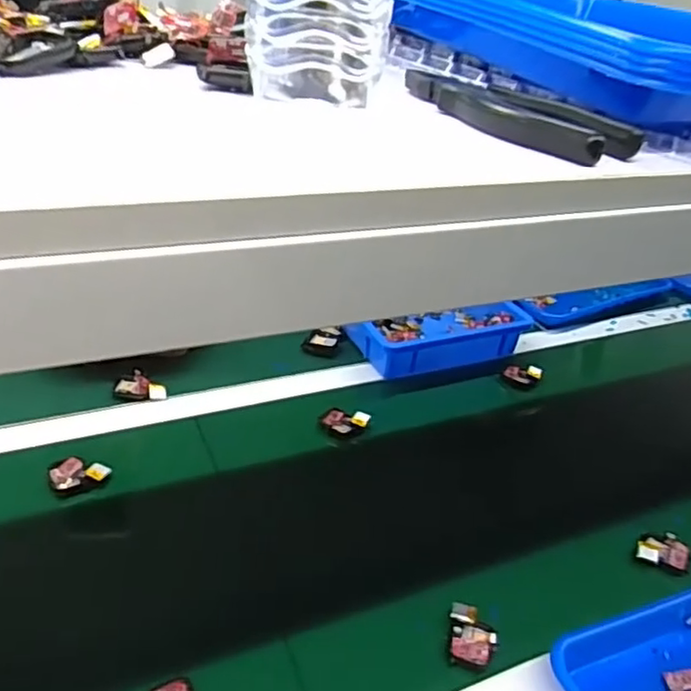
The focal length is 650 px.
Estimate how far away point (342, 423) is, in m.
0.77
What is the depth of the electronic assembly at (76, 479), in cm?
66.3
